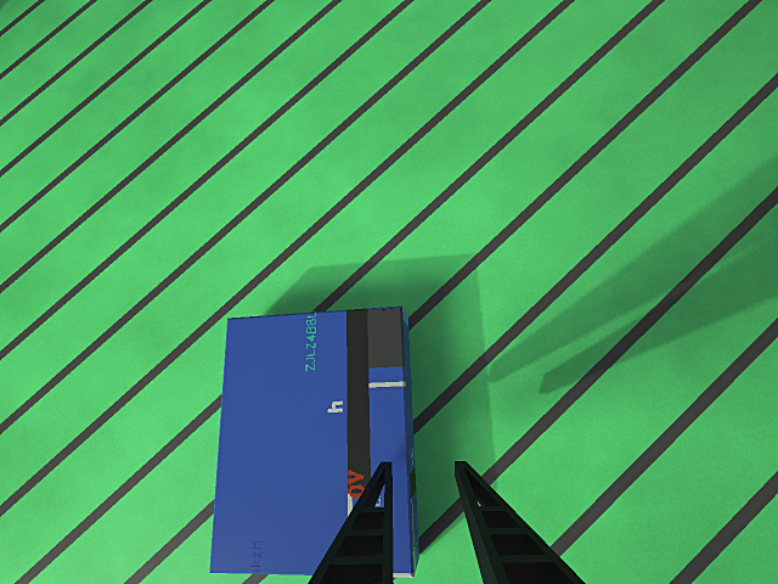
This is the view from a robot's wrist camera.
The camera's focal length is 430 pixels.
For the jaws to reach the box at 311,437, they need to travel 3.8 centimeters left, 0.5 centimeters up and 1.2 centimeters forward.
For the jaws to reach point 118,177, they need to travel 15.1 centimeters left, 10.9 centimeters up and 9.1 centimeters forward.
For the jaws to reach point 333,134, they need to travel 3.8 centimeters left, 12.7 centimeters up and 7.9 centimeters forward.
For the jaws to reach point 62,247, they need to travel 17.6 centimeters left, 7.3 centimeters up and 8.2 centimeters forward.
